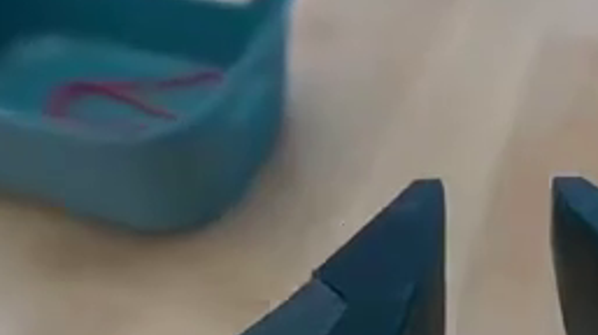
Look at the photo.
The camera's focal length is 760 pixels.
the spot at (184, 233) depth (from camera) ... 28.0cm.
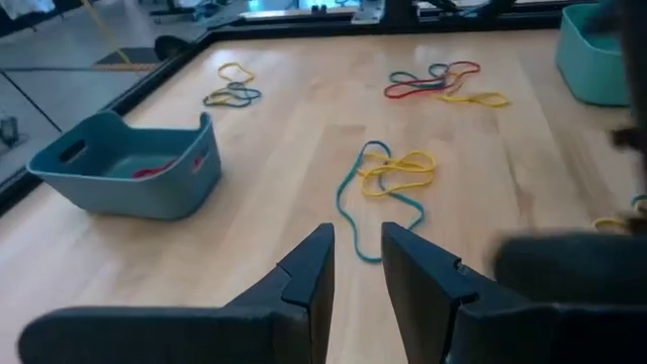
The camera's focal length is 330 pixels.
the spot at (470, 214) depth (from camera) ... 26.3cm.
